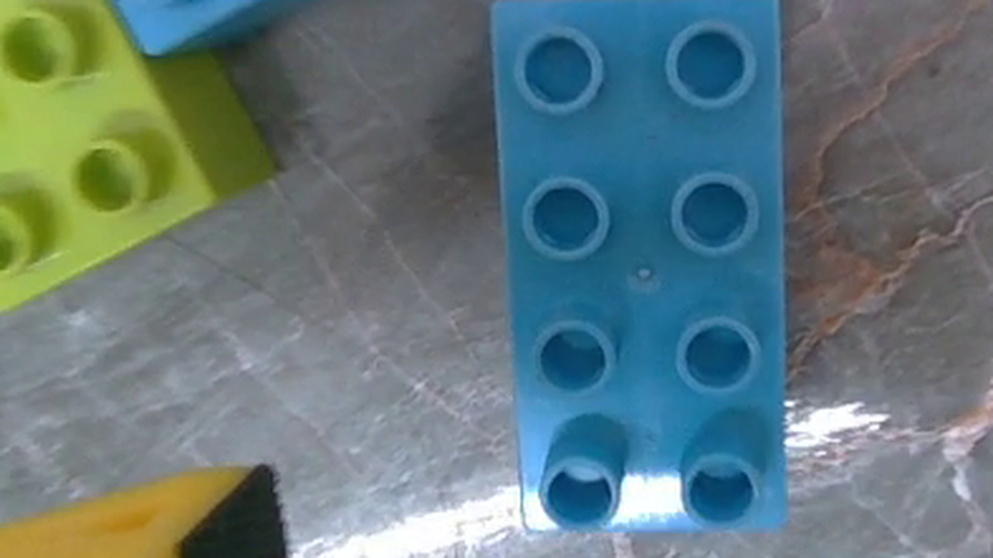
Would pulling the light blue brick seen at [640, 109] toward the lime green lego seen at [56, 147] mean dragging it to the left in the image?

yes

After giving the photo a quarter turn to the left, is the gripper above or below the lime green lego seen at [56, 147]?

above

